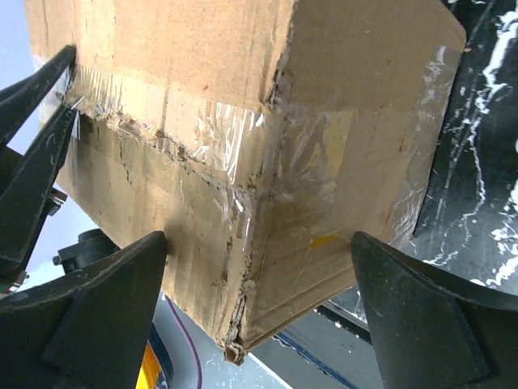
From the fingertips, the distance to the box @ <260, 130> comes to 7.1 centimeters.
